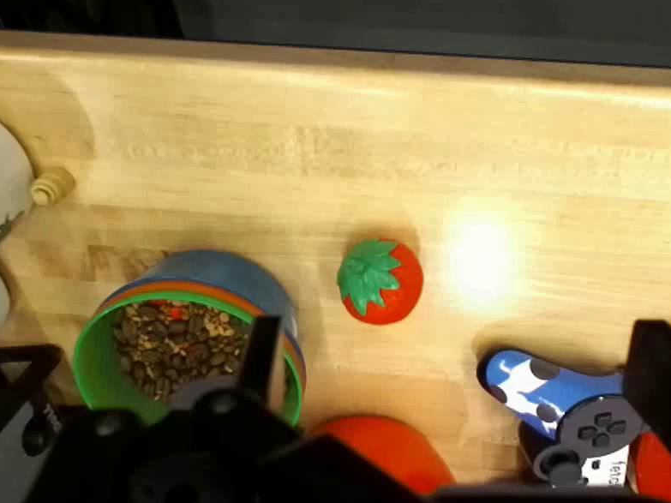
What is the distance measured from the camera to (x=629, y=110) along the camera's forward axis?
0.945 feet

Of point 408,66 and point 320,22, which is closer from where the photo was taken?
point 408,66

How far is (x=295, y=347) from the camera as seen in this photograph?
326 mm

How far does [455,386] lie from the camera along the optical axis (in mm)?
387

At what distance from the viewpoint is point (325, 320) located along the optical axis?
0.369 metres

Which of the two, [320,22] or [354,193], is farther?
[320,22]

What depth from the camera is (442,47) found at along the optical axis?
1.221 meters

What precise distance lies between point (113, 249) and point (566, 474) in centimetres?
28.1

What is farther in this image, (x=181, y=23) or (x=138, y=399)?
(x=181, y=23)

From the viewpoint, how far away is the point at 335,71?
293mm

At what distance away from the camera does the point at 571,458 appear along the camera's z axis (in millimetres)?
341

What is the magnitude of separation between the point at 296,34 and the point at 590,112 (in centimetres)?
103.7

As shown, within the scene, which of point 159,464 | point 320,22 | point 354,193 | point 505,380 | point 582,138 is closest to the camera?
point 159,464

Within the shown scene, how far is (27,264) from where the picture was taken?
0.370m

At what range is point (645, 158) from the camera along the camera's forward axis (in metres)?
0.299

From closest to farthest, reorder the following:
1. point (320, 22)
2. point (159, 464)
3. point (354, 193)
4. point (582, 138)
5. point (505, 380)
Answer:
1. point (159, 464)
2. point (582, 138)
3. point (354, 193)
4. point (505, 380)
5. point (320, 22)

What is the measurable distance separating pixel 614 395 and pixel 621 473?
6.5cm

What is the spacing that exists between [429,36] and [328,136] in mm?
989

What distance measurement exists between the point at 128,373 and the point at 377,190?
0.569ft

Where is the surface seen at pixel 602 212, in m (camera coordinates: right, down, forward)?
(0.134, -0.019, 0.316)

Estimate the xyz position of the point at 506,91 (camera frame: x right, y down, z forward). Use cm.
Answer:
(7.8, -7.3, 28.9)

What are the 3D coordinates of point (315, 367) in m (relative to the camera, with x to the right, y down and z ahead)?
(-0.012, 0.072, 0.390)

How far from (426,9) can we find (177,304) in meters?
1.014
